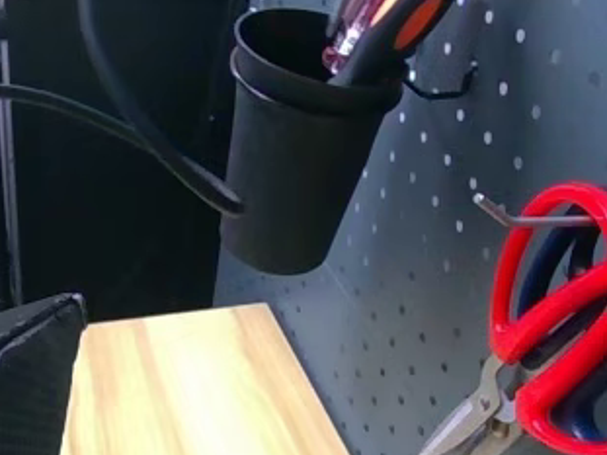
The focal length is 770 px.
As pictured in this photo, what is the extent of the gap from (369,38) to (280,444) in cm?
29.1

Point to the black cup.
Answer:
[297, 153]

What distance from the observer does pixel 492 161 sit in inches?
13.08

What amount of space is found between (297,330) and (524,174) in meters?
0.291

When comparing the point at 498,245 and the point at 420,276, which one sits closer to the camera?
the point at 498,245

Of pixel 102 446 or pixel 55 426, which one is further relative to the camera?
pixel 102 446

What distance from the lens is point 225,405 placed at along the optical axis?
1.735 feet

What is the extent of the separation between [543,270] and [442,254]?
106mm

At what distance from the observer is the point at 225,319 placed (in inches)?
24.10

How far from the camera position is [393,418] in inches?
17.58

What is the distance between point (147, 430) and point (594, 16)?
36.7 cm

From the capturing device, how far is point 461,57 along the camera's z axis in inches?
13.69

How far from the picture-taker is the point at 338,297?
1.633ft

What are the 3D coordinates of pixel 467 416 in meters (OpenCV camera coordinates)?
(0.065, 0.075, 0.305)

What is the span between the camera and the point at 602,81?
0.274 m

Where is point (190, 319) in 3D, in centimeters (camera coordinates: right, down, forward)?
(-9.0, 7.3, 60.6)

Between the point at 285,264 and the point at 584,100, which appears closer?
the point at 584,100

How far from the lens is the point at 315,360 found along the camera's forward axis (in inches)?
21.54
